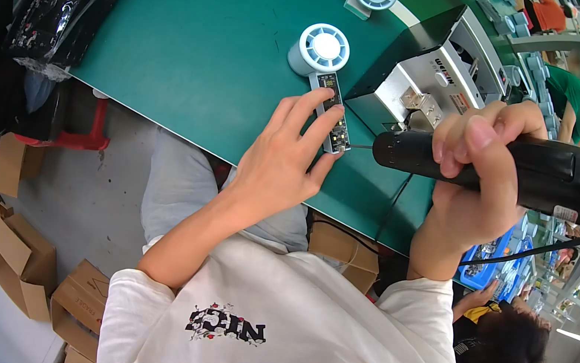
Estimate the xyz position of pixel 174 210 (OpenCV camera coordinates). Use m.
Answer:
(-0.243, 0.059, 0.431)

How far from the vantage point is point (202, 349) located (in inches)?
6.68

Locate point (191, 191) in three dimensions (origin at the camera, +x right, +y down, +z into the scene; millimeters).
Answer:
(-215, 22, 466)

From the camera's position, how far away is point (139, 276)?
24.0 centimetres

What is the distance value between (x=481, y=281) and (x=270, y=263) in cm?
67.5

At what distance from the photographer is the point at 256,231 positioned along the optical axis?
0.445m

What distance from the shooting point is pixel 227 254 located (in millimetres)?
367

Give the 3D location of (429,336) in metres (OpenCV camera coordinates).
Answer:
(0.181, 0.201, 0.203)

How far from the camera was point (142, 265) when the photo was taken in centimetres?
26.9

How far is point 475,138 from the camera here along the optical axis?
0.080 m

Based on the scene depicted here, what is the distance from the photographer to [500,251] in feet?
1.553

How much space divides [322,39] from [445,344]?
0.402 m

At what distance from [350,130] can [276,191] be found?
0.455 ft

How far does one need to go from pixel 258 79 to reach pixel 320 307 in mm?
299

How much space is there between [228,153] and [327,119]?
0.403 feet

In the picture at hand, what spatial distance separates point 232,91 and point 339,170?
177 mm

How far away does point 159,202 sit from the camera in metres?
0.433

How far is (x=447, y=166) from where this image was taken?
0.111 m
